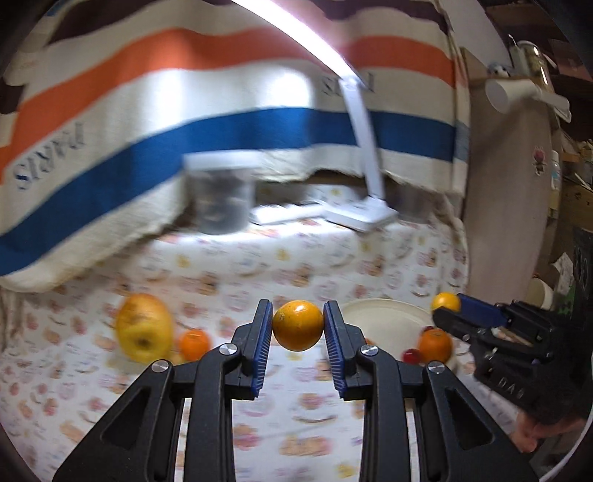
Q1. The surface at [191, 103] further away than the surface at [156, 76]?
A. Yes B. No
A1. A

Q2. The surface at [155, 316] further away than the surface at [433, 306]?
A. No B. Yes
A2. B

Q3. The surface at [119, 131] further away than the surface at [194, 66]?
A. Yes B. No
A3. B

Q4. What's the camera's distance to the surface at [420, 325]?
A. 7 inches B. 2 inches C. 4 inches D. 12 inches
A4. D

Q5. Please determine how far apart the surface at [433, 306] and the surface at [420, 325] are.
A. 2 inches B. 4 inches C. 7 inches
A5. C

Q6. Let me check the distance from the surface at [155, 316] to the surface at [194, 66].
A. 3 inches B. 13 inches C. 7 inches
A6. B

